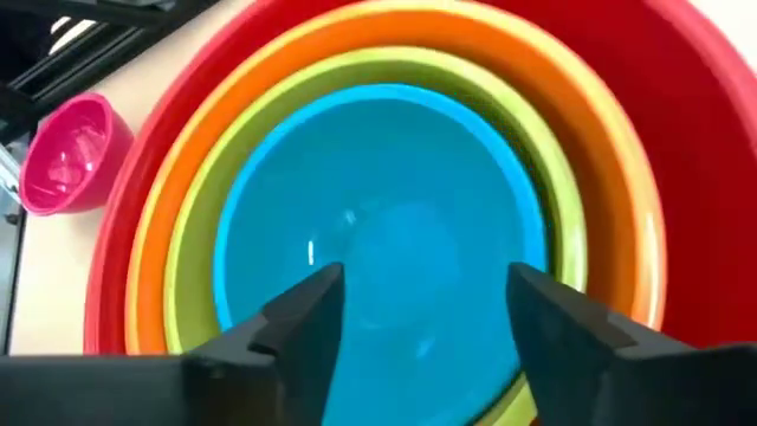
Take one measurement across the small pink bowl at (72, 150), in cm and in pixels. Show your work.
Real span ≈ 11.5 cm
Edge pixels: (49, 214), (102, 96)
Span in the image = √((102 − 49)² + (214 − 96)²) = 129 px
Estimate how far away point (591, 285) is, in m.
0.126
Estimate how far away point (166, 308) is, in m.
0.186
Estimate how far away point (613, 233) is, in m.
0.124
